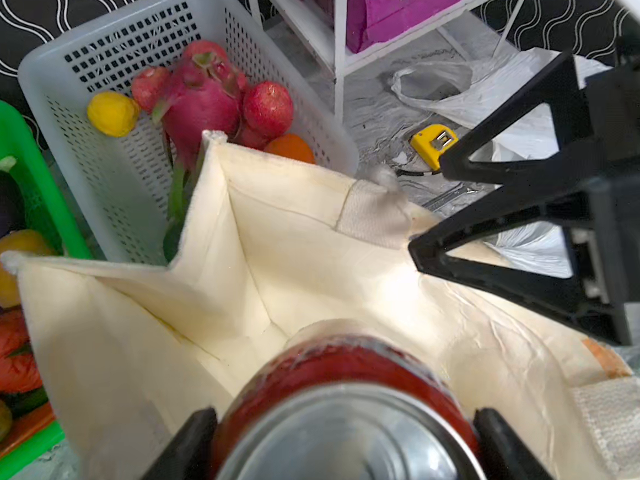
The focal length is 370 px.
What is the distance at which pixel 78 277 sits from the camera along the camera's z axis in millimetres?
183

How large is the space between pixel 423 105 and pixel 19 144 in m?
0.493

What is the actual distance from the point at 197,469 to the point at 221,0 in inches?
21.21

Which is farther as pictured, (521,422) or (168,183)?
(168,183)

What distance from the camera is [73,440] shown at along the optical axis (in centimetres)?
15.6

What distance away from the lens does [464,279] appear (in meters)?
0.151

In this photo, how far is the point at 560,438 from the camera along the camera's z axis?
0.191m

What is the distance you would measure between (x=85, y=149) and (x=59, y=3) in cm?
16.5

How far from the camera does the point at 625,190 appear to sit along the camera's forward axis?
3.59 inches

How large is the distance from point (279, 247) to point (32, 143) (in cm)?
34.8

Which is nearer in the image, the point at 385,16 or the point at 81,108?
the point at 385,16

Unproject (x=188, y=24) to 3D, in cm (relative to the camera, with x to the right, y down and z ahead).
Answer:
(-17.9, -28.0, 51.8)

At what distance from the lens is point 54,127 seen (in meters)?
0.419

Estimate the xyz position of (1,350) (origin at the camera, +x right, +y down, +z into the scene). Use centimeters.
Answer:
(-28.6, 9.3, 36.7)

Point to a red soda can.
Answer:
(345,366)

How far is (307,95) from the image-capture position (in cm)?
42.4

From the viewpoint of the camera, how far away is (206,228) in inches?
7.78

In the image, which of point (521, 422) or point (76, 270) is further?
point (521, 422)
